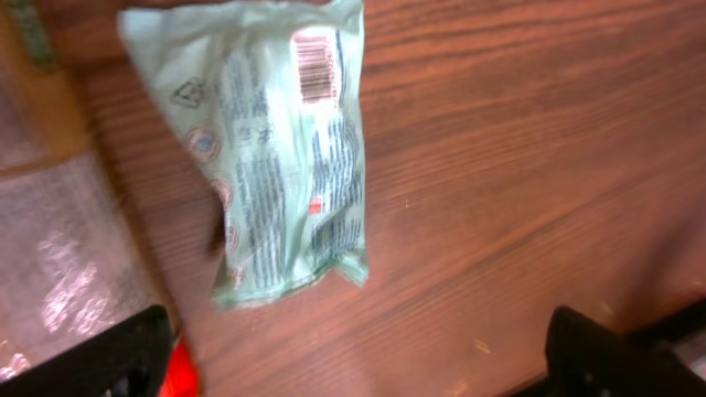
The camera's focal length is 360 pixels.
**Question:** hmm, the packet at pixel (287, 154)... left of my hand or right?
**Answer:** left

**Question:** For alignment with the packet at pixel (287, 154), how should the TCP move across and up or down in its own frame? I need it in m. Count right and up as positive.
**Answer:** (-0.026, 0.026)

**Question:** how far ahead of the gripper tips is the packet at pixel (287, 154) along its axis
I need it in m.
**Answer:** 0.064

